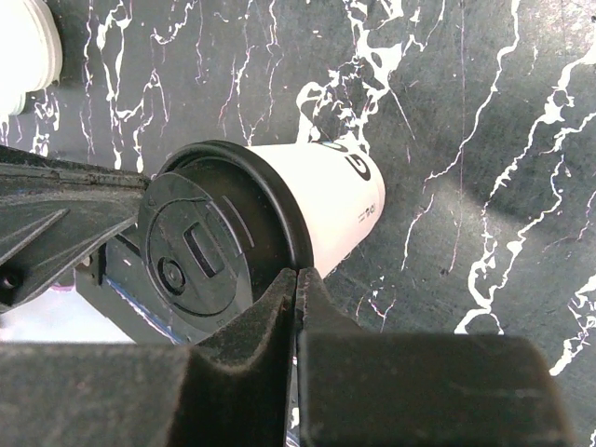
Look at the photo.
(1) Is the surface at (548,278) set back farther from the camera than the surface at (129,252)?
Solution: No
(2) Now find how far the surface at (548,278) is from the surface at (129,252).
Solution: Straight line: 38.5 centimetres.
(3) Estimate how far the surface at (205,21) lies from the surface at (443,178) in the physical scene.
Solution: About 19.6 centimetres apart.
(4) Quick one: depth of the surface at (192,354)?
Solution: Its depth is about 3.8 centimetres.
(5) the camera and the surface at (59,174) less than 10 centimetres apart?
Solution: No
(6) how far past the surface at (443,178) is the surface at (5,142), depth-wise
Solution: The surface at (5,142) sits 30.4 centimetres further back.
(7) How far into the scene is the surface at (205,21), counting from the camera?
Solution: 28.5 centimetres, roughly.
